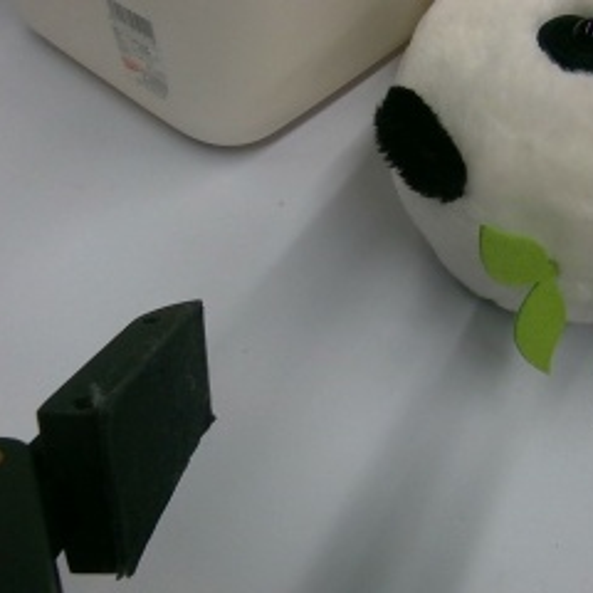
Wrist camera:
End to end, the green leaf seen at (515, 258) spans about 2.4 centimeters.
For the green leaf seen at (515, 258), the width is 1.4 centimeters.
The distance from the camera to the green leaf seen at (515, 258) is 16.3 centimeters.
